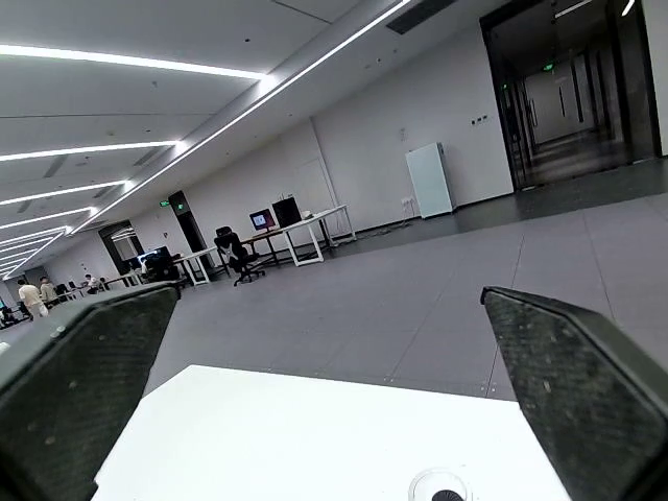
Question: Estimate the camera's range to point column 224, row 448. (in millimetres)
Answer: 449

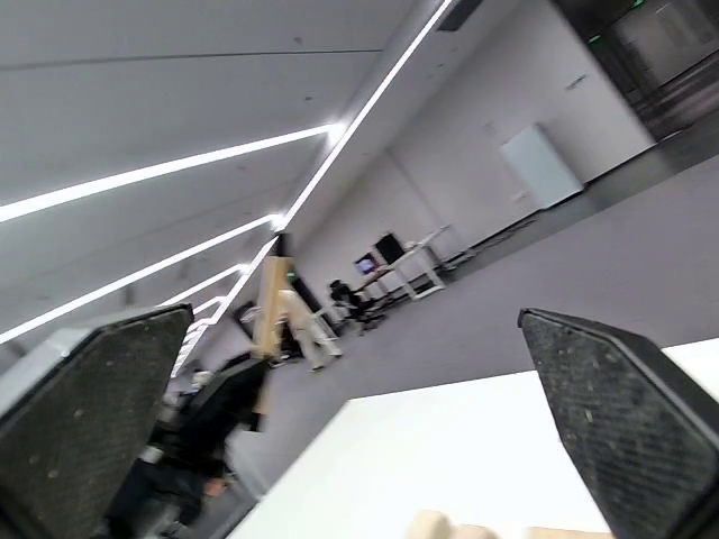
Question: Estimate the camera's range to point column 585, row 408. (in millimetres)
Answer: 70

